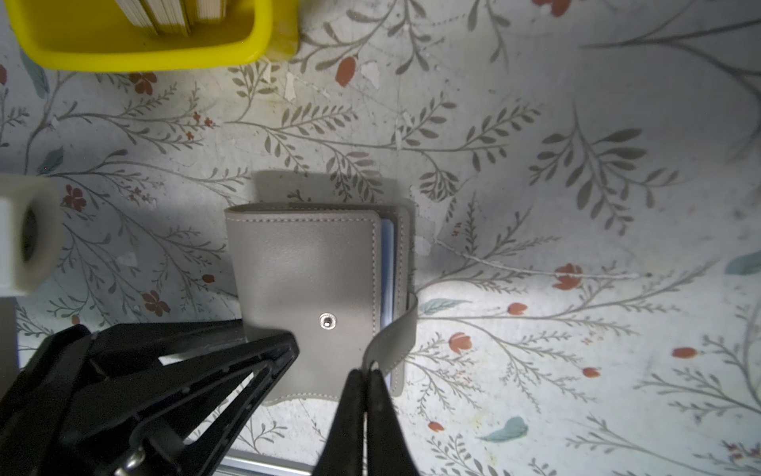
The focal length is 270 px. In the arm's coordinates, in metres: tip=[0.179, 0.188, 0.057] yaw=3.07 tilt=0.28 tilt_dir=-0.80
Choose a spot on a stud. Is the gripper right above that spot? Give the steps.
Stud: at (328, 321)
Going straight down, the gripper lands at: (379, 327)
Error right in the picture ≈ -0.025 m
Error up in the picture ≈ 0.000 m
Picture right, in the arm's axes = (cos(yaw), sin(yaw)) = (cos(3.07), sin(3.07)) = (-0.997, 0.072)
Picture up, in the arm's axes = (-sin(yaw), cos(yaw)) = (-0.072, -0.997)
Move = error right * picture right + error up * picture up = -0.025 * (-0.997, 0.072) + 0.000 * (-0.072, -0.997) = (0.025, -0.002) m
Goal = tip + move = (0.179, 0.188) + (0.025, -0.002) = (0.204, 0.186) m
Distance to move = sqrt(0.025^2 + (-0.002)^2) = 0.025 m
Lined up (within 0.02 m)? 0.025 >= 0.02, so no
